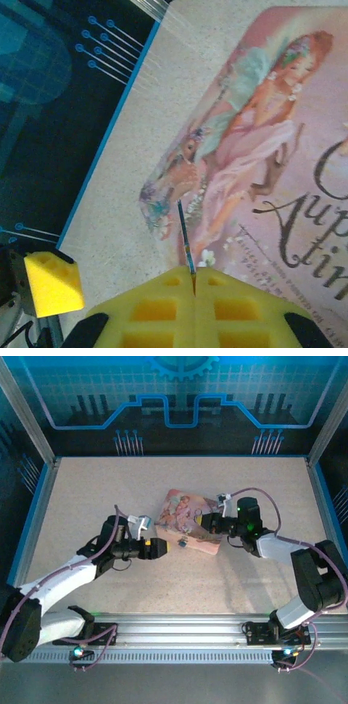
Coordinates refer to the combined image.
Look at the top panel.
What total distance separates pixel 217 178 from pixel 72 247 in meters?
0.519

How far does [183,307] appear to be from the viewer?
66 millimetres

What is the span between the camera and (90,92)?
72.0cm

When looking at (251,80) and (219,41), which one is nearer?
(251,80)

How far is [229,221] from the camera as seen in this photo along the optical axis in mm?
153

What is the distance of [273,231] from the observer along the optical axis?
0.128 m

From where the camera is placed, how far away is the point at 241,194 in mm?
152

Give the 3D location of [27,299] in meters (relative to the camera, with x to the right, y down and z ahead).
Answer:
(-0.127, 0.108, 0.250)

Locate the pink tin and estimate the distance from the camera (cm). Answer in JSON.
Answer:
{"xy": [306, 109], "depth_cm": 13.7}

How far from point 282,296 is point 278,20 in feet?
0.542

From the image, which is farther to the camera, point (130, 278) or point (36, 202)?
point (36, 202)

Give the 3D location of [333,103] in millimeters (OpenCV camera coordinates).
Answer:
(73, -32, 125)

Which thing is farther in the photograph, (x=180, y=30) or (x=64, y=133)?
(x=64, y=133)

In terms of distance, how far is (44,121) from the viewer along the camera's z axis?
26.88 inches

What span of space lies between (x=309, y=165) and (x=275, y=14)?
0.119m

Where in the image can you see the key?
(185, 238)

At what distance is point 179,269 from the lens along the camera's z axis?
87 millimetres

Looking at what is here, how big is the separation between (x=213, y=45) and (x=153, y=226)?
32.6 centimetres

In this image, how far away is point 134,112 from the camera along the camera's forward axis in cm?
60.3
